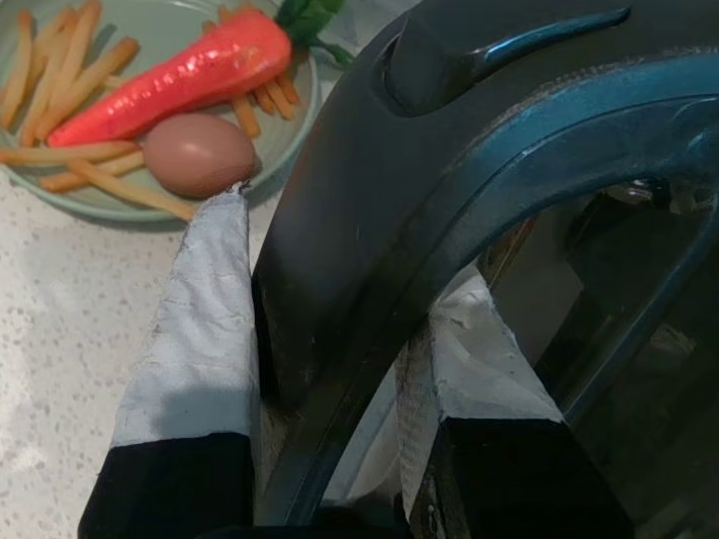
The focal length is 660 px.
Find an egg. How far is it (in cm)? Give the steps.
Pixel: (198, 150)
Edges: (154, 175), (241, 131)
Size in pixels = √((241 − 154)² + (175 − 131)²) = 97 px
Actual size ≈ 5.2 cm
Depth = focal length × actual size / size in pixels = 660 × 5.2 / 97 = 35.4 cm
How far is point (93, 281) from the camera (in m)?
0.343
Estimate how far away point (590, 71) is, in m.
0.087
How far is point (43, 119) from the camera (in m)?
0.364
